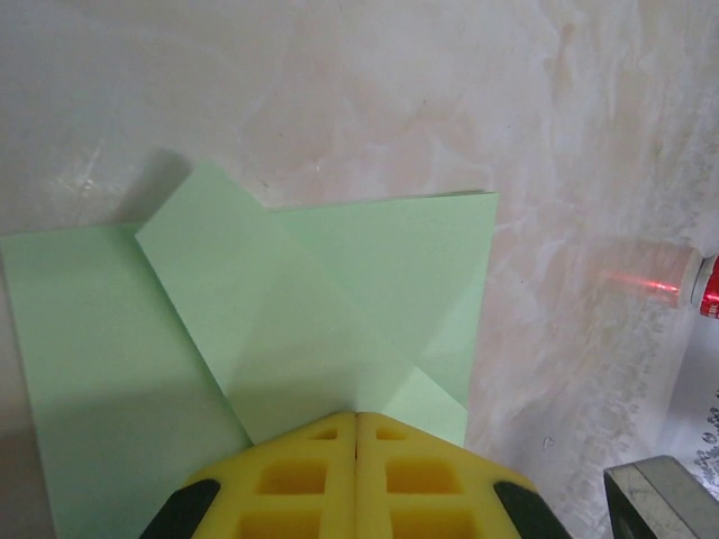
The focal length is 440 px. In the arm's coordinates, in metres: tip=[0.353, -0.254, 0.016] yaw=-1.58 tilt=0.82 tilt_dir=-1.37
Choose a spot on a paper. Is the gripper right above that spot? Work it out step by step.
Paper: pixel (130, 412)
Going straight down, the gripper lands at: (349, 430)
Offset right in the image ≈ -0.041 m
Offset up in the image ≈ 0.025 m
Image right, in the arm's axes = (cos(yaw), sin(yaw)) = (cos(-1.58), sin(-1.58)) = (-0.009, -1.000)
Image up, in the arm's axes = (-sin(yaw), cos(yaw)) = (1.000, -0.009)
Move = offset right × image right + offset up × image up = -0.041 × (-0.009, -1.000) + 0.025 × (1.000, -0.009) = (0.025, 0.041) m
New position = tip + move = (0.353, -0.254) + (0.025, 0.041) = (0.378, -0.213) m
Length of the move = √(0.025² + 0.041²) = 0.048 m
Lined up (within 0.02 m)? 0.048 ≥ 0.02, so no
